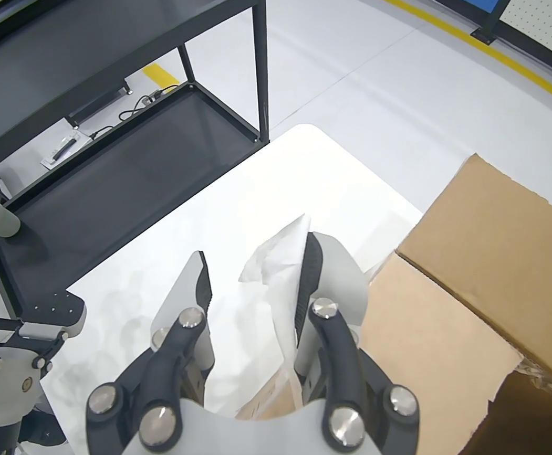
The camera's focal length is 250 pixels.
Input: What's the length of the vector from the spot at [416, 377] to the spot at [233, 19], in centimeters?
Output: That's roughly 207.7 cm.
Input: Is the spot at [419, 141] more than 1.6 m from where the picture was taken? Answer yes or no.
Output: no
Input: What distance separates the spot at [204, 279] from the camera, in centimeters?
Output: Roughly 10.3 cm from the viewpoint.
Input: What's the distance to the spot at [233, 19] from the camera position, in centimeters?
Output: That's 162.9 cm.
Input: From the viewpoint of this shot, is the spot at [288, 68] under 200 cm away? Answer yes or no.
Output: yes
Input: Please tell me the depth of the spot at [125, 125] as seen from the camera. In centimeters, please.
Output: Roughly 73.3 cm from the viewpoint.
